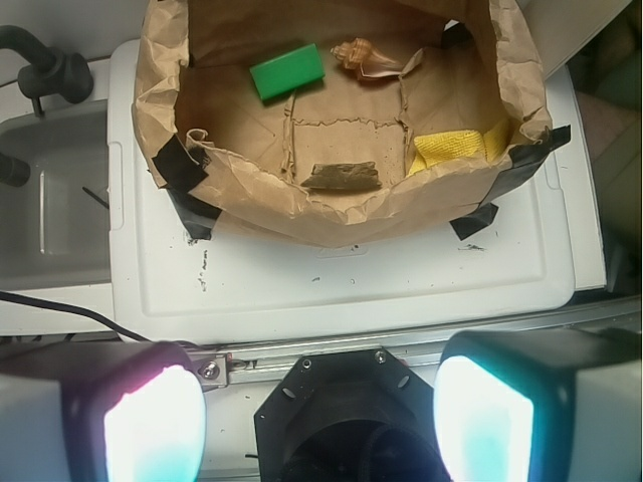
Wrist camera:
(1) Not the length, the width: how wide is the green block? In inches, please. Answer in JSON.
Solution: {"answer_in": 1.2}
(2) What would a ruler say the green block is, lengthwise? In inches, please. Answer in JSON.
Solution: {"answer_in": 2.4}
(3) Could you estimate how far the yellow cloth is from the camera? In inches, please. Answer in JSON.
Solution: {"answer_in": 10.2}
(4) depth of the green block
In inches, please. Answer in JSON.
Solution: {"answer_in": 11.3}
